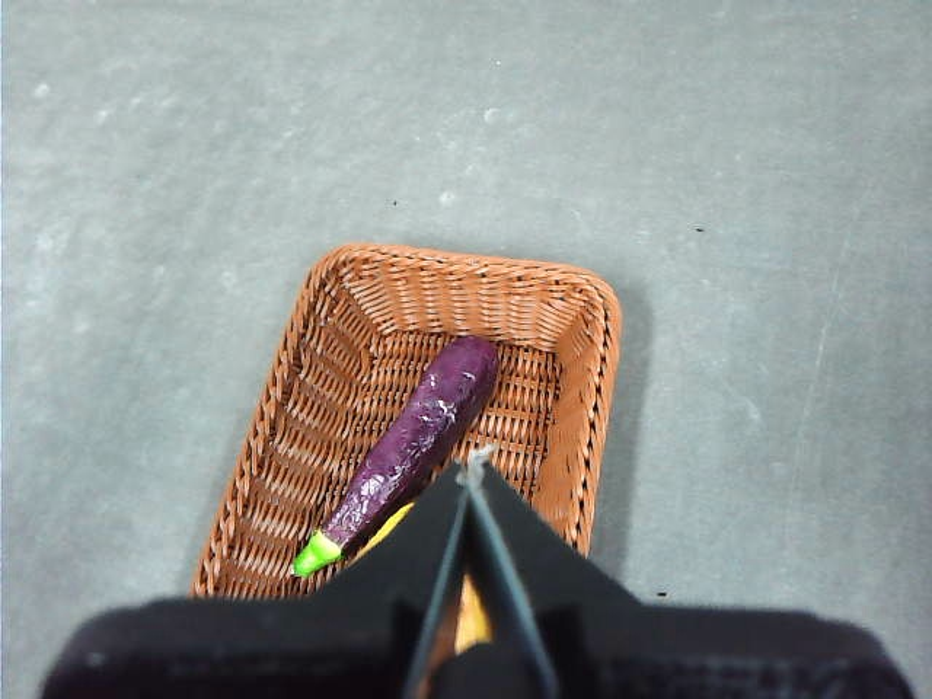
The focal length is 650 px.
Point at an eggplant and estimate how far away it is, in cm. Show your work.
Pixel: (452, 393)
Edge pixels: (336, 559), (486, 341)
Span in the image = √((486 − 336)² + (559 − 341)²) = 265 px
Physical span ≈ 14.8 cm
Distance = focal length × physical span / span in the image = 650 × 14.8 / 265 = 36.3 cm
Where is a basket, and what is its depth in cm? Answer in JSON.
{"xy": [380, 306], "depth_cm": 42.8}
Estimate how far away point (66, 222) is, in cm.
52.9
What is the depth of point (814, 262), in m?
0.439
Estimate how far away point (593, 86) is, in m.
0.526
